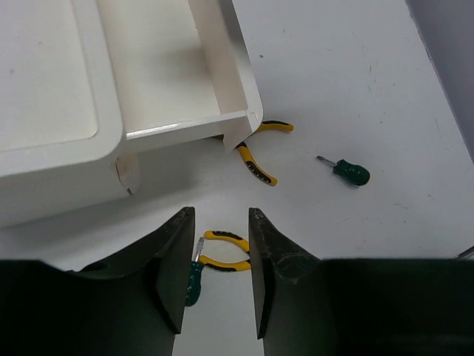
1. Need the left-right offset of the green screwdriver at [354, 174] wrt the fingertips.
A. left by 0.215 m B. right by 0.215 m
B
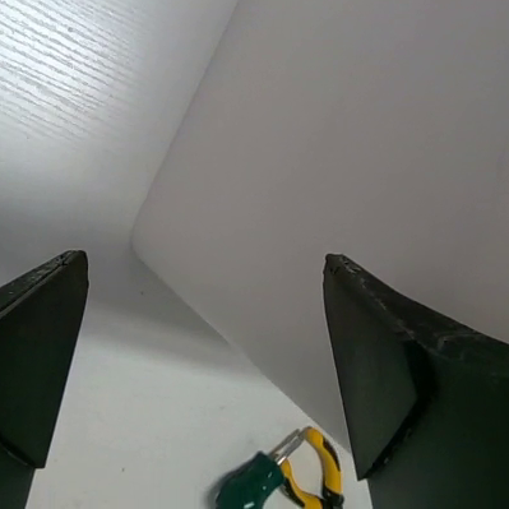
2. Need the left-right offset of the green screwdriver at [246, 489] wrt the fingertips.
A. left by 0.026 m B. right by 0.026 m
B
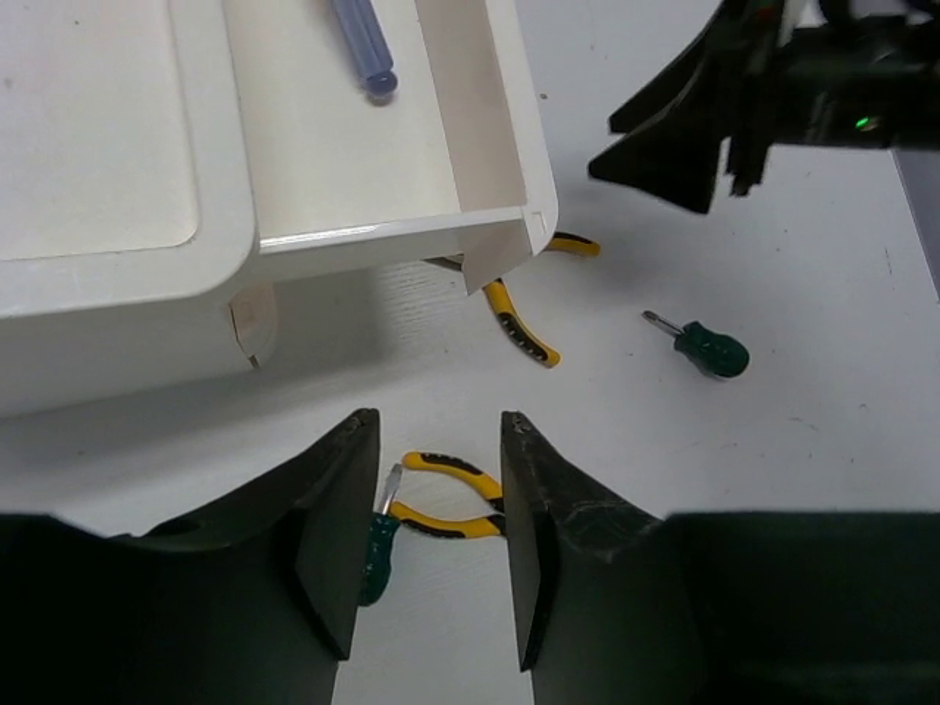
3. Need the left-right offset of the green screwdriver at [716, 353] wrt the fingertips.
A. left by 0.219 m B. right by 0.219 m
B
